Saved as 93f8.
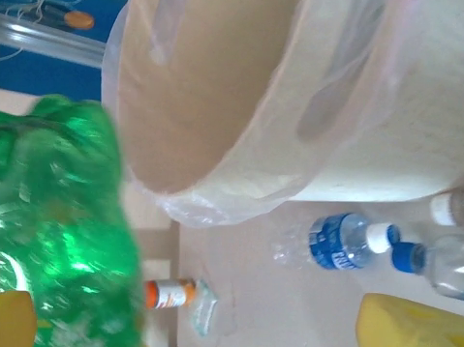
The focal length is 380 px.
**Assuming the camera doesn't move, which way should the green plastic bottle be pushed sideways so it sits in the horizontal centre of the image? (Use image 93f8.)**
Right.

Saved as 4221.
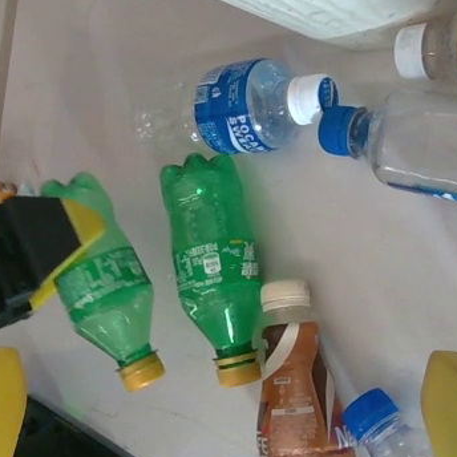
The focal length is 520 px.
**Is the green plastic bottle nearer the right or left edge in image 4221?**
Left.

